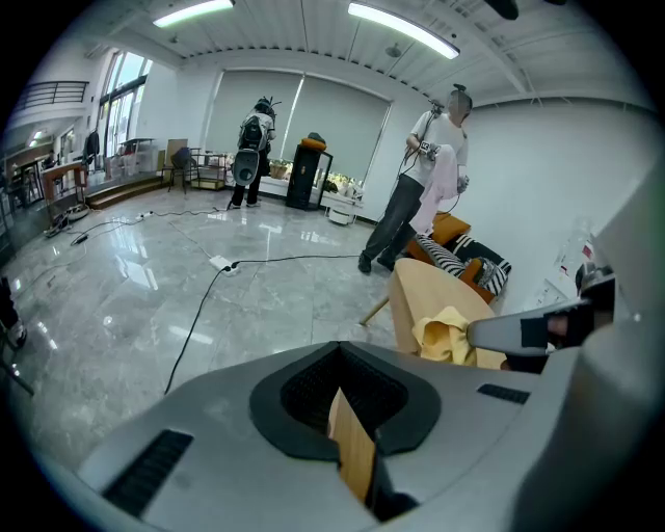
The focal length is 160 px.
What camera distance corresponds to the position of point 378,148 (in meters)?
2.518

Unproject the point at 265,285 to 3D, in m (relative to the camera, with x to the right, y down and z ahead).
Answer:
(-0.429, 0.119, 0.898)

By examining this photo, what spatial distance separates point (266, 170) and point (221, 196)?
1.000 meters

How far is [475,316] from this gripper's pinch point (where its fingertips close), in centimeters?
58.5

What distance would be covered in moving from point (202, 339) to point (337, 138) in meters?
3.383

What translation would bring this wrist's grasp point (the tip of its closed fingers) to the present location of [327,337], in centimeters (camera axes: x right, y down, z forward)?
(-5.0, 30.0, 62.3)

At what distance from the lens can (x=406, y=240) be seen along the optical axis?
1.420 metres

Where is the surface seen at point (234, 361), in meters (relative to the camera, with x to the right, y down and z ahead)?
(-0.399, 0.375, 0.495)

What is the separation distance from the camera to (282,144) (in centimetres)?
244.7

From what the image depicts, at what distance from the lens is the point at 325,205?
2.880 metres

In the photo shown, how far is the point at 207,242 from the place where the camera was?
1049 mm

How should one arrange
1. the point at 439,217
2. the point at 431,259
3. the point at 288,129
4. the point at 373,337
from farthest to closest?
the point at 288,129 > the point at 439,217 > the point at 431,259 > the point at 373,337

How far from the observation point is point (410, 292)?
0.448 meters

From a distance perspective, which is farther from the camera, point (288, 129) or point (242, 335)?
point (288, 129)

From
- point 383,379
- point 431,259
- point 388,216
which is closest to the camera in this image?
point 383,379

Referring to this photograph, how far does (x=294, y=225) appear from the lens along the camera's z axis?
1855 millimetres

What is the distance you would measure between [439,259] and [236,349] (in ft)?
5.479

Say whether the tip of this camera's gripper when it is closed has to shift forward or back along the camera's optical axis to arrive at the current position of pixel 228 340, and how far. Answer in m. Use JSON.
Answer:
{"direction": "forward", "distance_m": 0.442}

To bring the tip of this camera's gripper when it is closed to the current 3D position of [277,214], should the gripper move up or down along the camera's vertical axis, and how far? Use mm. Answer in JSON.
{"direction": "up", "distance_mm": 764}

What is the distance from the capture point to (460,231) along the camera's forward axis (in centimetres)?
168.6

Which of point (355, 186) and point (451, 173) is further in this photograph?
point (355, 186)

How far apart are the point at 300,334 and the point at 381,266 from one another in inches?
45.19

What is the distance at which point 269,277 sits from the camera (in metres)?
0.965

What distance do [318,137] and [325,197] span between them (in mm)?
1059

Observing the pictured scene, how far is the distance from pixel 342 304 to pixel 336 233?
50.99 inches

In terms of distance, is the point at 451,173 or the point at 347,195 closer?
the point at 451,173

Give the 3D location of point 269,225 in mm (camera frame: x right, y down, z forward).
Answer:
(-746, -444, 1650)
